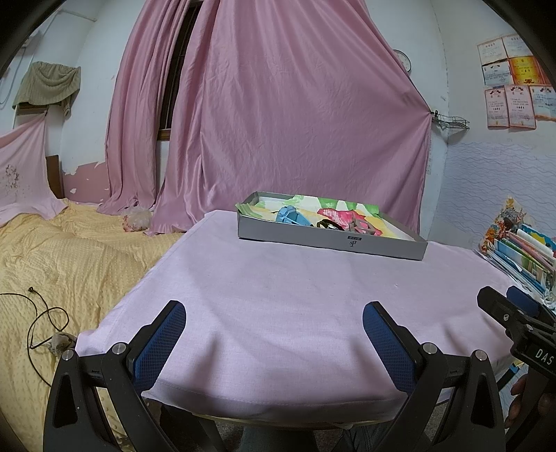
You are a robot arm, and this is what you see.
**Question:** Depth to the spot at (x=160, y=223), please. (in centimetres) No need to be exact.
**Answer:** roughly 92cm

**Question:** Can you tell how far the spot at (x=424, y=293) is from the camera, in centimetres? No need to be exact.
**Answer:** roughly 23cm

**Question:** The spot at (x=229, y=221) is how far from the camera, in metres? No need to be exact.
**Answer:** roughly 0.40m

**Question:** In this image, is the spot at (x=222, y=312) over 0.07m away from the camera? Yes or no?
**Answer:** yes

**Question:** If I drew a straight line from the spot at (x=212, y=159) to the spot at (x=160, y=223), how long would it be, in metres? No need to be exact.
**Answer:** roughly 0.41m

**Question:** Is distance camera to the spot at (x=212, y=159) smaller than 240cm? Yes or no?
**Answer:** yes

